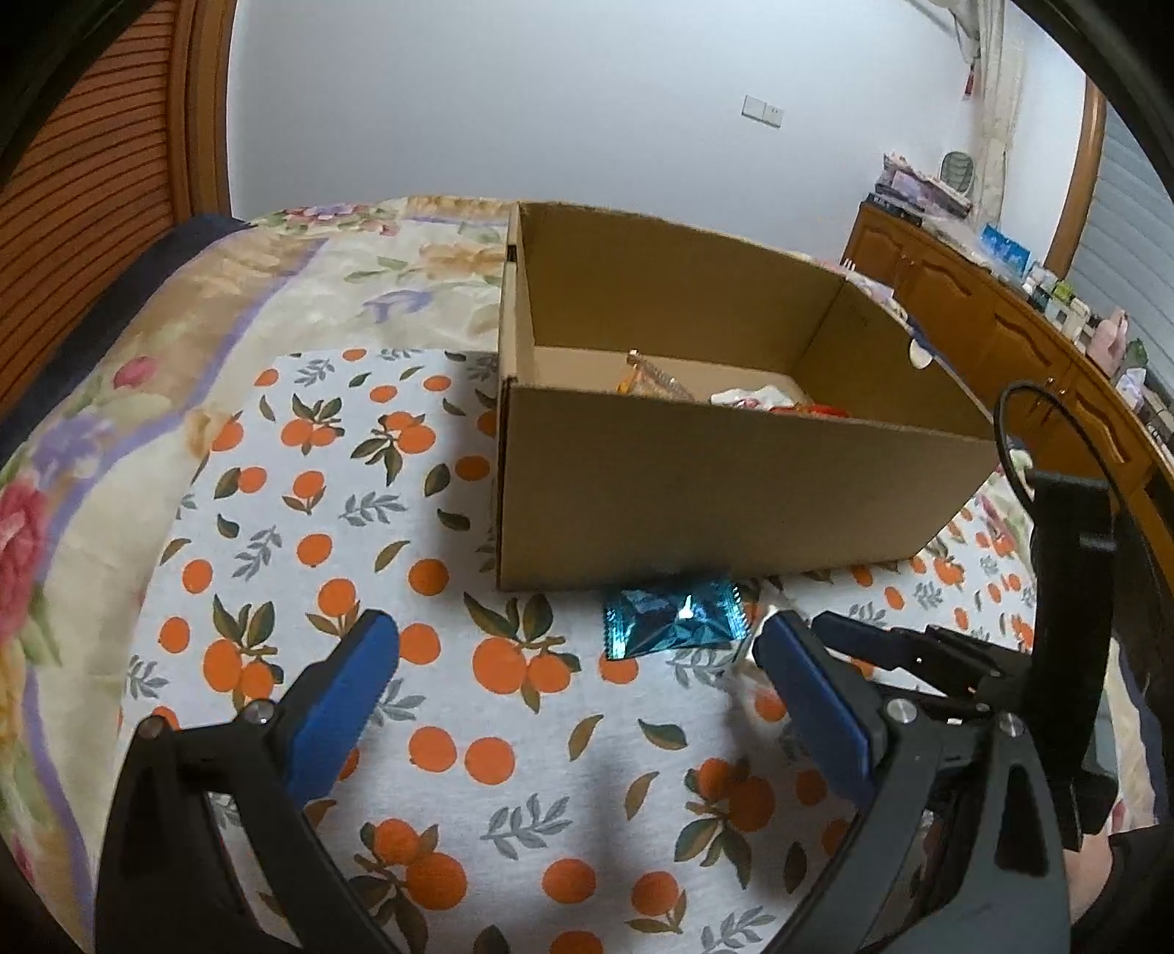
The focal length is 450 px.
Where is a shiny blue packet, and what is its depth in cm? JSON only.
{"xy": [671, 624], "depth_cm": 20.6}
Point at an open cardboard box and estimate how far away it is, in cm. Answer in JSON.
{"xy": [734, 500], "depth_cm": 17.8}
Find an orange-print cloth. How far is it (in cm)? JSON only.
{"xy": [329, 477], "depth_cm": 24.3}
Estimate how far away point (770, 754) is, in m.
0.176
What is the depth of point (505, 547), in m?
0.186
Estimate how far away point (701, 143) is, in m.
1.267
